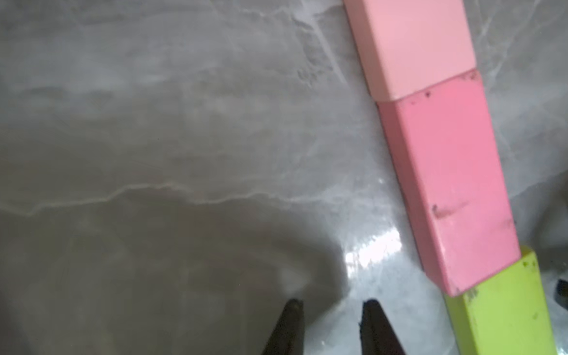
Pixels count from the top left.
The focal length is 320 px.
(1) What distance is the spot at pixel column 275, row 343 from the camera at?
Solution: roughly 3 inches
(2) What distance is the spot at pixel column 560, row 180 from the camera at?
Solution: roughly 4 inches
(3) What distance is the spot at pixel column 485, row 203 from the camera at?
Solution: roughly 4 inches
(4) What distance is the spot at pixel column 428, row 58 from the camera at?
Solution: roughly 3 inches
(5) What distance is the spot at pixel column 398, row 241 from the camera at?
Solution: roughly 4 inches
